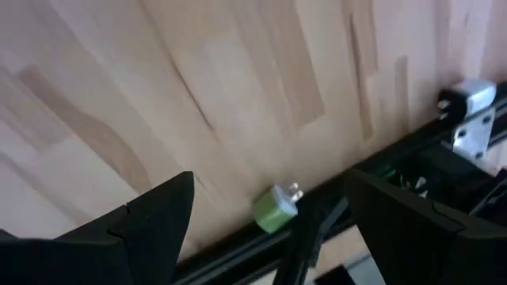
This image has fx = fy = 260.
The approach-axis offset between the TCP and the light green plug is 11.1 cm.
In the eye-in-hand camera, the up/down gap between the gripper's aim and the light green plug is 8.7 cm down.
